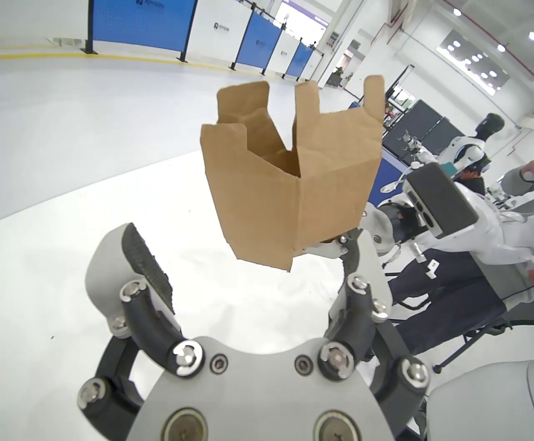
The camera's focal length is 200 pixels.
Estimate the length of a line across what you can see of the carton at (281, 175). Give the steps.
Actual size: about 15.2 cm
Edge pixels: (207, 180), (377, 170)
Apparent size = sqrt((377 - 207)^2 + (180 - 170)^2) = 170 px
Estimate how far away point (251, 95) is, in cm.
14.9
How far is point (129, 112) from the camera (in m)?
1.60
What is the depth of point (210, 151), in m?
0.16
